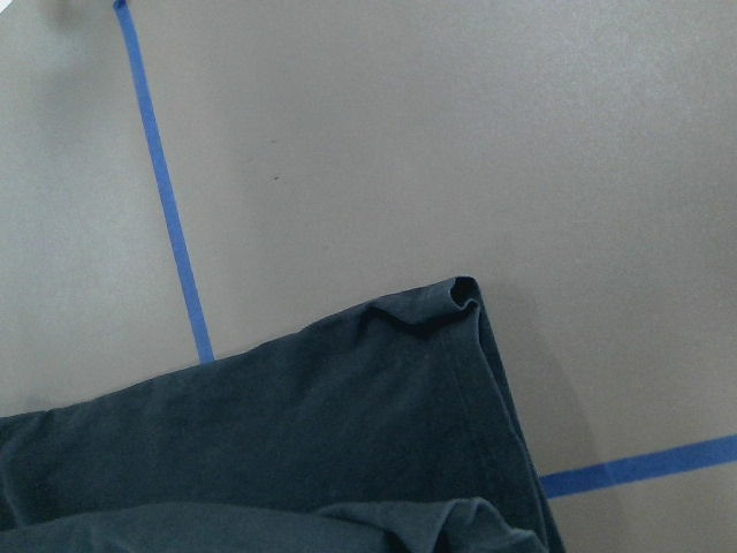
How long would a straight line from pixel (407, 37) to pixel (399, 264) be?
(a) 5 inches
(b) 9 inches

(a)

From where the camera is, is pixel (95, 273) the more distant one compared to pixel (329, 386)?
(a) Yes
(b) No

(a)

Range to pixel (498, 48)?
(a) 6 inches
(b) 10 inches
(c) 16 inches
(d) 25 inches

(b)

